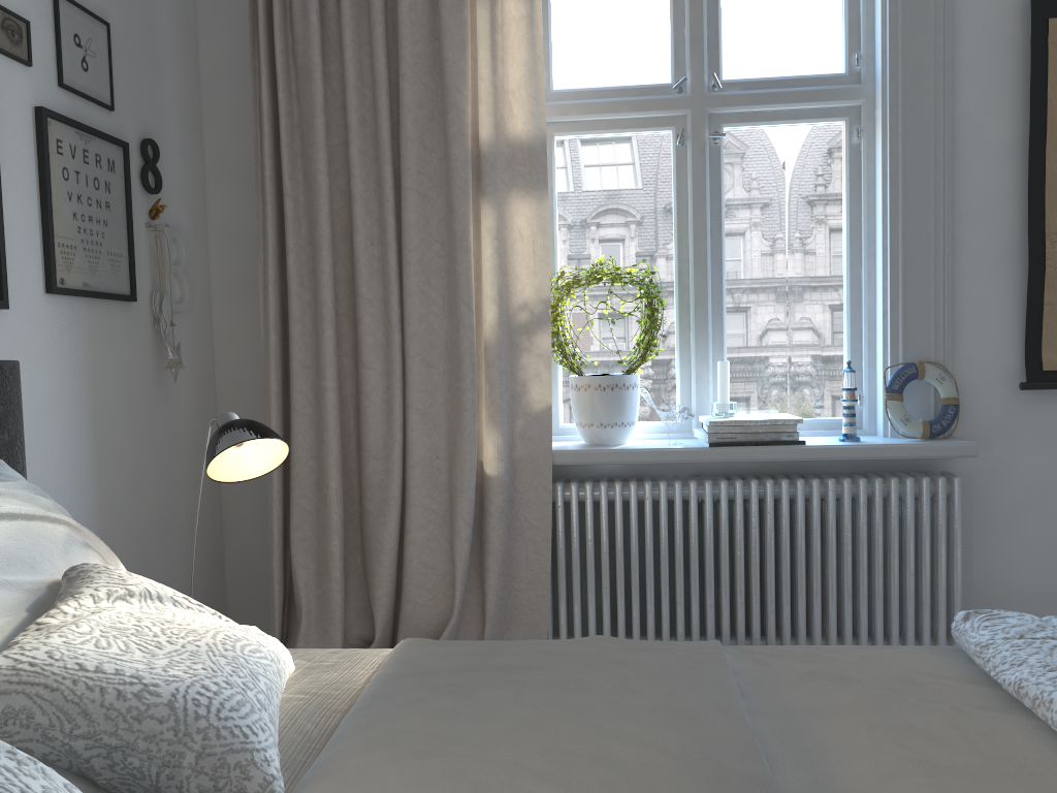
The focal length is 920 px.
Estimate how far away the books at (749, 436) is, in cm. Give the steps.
Opposite edges: (698, 437), (799, 439)
Actual size ≈ 30.1 cm
Size in pixels = √((799 − 698)² + (439 − 437)²) = 101 px
Depth = focal length × actual size / size in pixels = 920 × 30.1 / 101 = 274.2 cm
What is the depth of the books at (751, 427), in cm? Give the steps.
Opposite edges: (702, 426), (797, 425)
Actual size ≈ 28.1 cm
Size in pixels = √((797 − 702)² + (426 − 425)²) = 95 px
Depth = focal length × actual size / size in pixels = 920 × 28.1 / 95 = 272.1 cm
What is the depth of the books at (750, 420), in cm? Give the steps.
Opposite edges: (699, 420), (802, 420)
Actual size ≈ 30.7 cm
Size in pixels = 802 − 699 = 103 px
Depth = focal length × actual size / size in pixels = 920 × 30.7 / 103 = 274.2 cm
